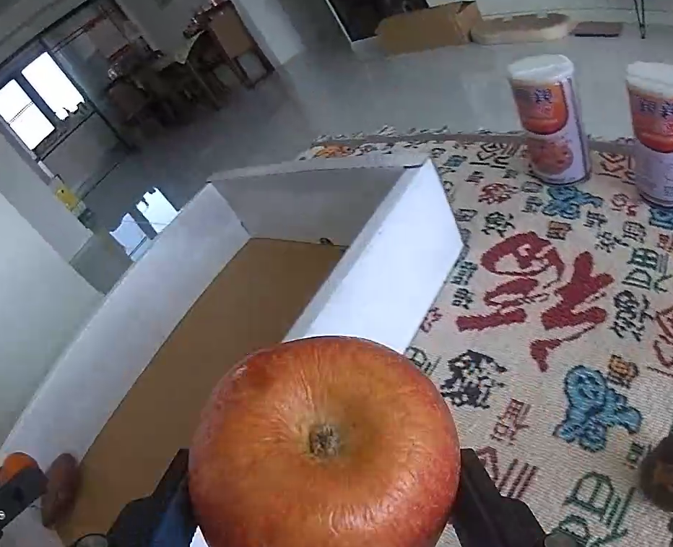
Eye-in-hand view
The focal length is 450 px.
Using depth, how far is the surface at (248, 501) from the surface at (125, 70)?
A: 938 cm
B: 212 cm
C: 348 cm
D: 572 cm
D
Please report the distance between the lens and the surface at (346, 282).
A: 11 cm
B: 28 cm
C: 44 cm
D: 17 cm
B
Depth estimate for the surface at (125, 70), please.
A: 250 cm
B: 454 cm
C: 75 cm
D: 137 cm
B
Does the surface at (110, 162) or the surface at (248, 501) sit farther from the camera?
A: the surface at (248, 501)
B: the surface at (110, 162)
B
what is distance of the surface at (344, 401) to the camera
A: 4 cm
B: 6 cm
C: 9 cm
C
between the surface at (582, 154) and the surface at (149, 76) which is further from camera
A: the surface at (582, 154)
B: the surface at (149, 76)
B
